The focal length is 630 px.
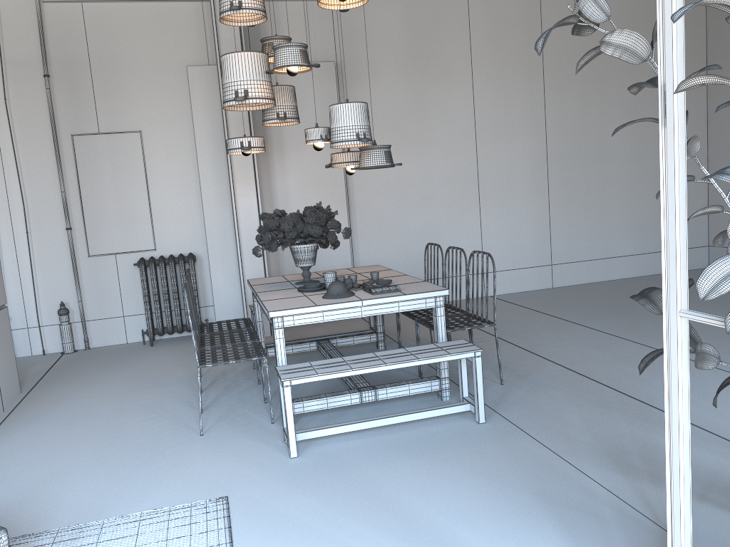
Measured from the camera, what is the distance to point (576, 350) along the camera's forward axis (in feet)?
17.8

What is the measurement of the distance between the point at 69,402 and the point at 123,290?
7.20 ft

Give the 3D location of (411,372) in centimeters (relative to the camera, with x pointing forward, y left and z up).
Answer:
(519, -38, -81)

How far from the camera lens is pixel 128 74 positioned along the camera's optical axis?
22.6 ft

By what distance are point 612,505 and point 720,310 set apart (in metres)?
4.43

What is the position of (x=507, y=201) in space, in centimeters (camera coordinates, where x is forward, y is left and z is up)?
(820, -185, 94)

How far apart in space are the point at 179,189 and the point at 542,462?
17.2 feet

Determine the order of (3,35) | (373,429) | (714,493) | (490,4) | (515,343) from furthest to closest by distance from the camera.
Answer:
(490,4) → (3,35) → (515,343) → (373,429) → (714,493)

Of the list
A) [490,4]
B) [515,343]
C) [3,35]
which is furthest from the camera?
[490,4]

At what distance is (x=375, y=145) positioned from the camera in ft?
15.8

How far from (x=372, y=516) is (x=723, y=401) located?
249 centimetres

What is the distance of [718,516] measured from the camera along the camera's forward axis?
8.91ft

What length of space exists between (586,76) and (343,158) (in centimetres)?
452

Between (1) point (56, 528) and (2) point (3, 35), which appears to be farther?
(2) point (3, 35)

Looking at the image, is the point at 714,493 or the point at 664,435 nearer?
the point at 714,493

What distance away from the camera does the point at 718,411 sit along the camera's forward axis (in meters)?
3.85

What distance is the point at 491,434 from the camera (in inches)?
149

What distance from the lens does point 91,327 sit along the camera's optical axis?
279 inches

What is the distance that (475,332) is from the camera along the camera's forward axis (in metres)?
6.34

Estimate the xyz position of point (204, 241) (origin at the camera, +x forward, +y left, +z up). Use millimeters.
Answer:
(7296, 1847, 366)

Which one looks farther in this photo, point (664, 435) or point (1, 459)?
point (1, 459)

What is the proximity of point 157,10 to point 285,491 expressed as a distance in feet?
18.8

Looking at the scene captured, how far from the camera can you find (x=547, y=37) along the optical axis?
1.78 meters
